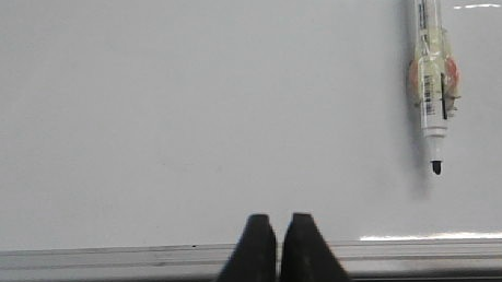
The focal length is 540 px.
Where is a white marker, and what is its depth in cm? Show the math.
Location: (433, 71)
Endpoints: (413, 64), (454, 62)
Apparent span = sqrt((454 - 413)^2 + (64 - 62)^2) = 41 px
Physical span: about 2.6 cm
Depth = focal length * physical span / apparent span = 540 * 2.6 / 41 = 34.2 cm
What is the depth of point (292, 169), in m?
0.330
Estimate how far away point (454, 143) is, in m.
0.329
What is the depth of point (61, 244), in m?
0.325
